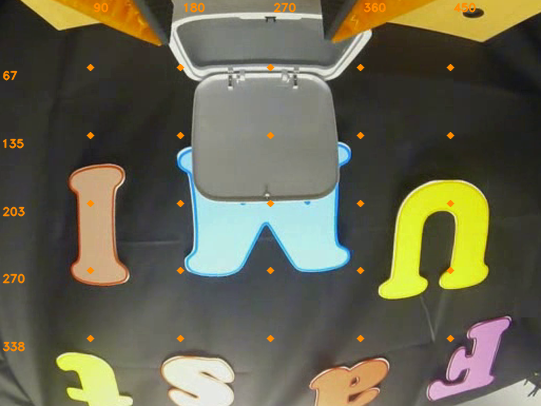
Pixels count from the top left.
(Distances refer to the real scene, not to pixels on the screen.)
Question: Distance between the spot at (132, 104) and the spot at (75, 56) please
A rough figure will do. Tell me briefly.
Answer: It's about 24 cm.

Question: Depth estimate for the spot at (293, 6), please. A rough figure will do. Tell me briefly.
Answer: Looks like 25 cm.

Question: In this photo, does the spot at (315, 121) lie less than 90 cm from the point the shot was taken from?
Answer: yes

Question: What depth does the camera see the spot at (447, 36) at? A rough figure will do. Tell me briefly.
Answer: 70 cm, roughly.

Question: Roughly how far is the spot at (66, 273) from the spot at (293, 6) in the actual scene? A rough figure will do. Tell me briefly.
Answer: It comes to 75 cm.

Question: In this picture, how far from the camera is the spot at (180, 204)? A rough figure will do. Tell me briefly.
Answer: About 66 cm from the camera.

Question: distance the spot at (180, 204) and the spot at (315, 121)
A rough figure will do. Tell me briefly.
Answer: About 35 cm, straight-line.

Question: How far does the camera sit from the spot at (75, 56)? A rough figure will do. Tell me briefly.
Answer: 64 cm.

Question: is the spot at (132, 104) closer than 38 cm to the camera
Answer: no

